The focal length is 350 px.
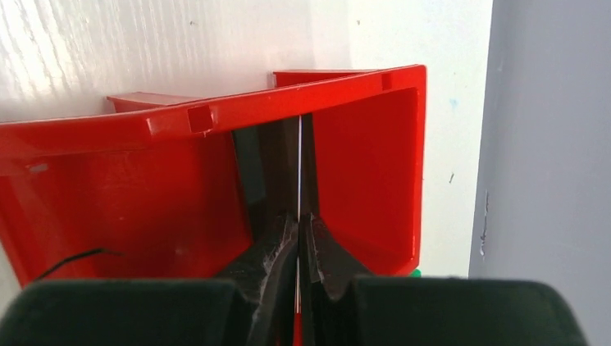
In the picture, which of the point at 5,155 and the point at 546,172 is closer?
the point at 5,155

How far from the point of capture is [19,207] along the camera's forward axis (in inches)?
4.45

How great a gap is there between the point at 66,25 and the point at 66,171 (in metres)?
0.058

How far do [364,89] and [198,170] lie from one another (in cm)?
9.6

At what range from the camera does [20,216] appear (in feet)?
0.374

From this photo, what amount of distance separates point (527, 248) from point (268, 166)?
1.391 ft

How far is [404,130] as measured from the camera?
0.183 metres

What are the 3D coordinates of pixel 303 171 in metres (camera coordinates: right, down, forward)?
(-0.001, -0.001, 0.230)

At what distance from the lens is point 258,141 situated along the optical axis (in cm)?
19.9

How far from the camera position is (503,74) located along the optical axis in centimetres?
42.4

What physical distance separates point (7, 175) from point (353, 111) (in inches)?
6.10

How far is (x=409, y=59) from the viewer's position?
296 millimetres

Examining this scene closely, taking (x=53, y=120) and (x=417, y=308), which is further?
(x=53, y=120)

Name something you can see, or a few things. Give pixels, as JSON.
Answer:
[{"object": "thin dark credit card", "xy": [299, 168]}]

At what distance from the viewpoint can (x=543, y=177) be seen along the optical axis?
0.429 meters

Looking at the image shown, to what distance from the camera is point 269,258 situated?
0.087 meters

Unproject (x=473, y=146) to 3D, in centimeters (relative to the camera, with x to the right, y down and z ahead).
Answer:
(19.9, -3.2, 41.7)

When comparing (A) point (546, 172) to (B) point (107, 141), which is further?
(A) point (546, 172)
